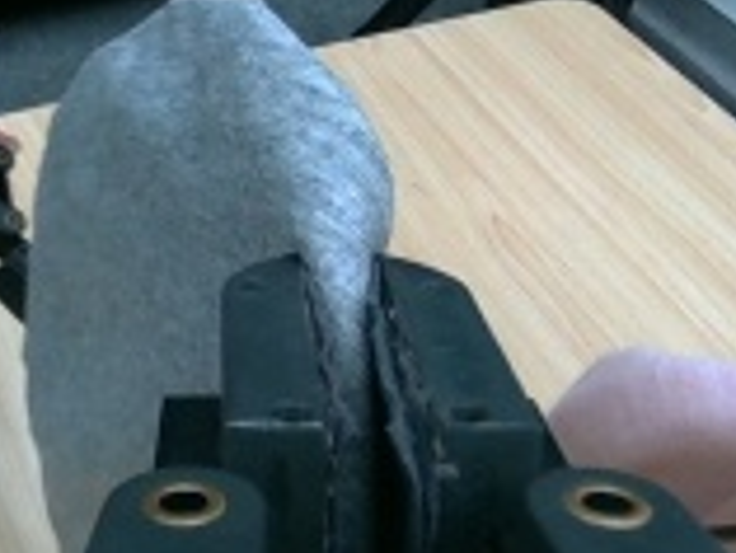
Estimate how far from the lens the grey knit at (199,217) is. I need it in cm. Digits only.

13.9

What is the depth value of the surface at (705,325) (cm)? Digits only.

49.2

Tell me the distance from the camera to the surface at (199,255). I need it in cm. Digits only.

13.8

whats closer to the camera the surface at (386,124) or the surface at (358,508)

surface at (358,508)

